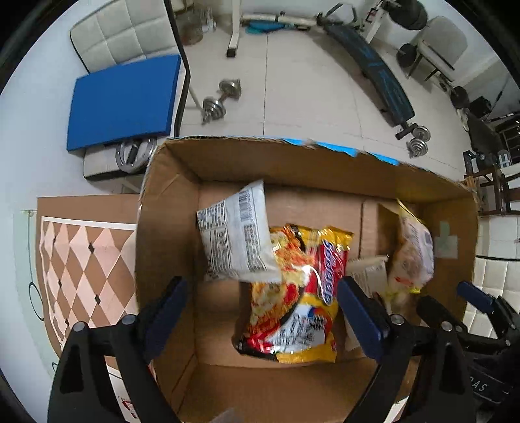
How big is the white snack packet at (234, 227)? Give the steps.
True size ≈ 7.8 cm
Edges: (229, 197), (245, 281)
Size in the image = √((245 − 229)² + (281 − 197)²) = 86 px
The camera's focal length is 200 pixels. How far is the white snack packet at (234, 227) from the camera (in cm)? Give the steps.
Depth = focal length × true size / size in the image = 200 × 7.8 / 86 = 18.1 cm
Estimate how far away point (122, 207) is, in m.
0.216
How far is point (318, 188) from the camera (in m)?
0.217
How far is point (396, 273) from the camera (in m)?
0.183
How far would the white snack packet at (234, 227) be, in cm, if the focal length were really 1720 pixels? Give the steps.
Depth = focal length × true size / size in the image = 1720 × 7.8 / 86 = 156.0 cm
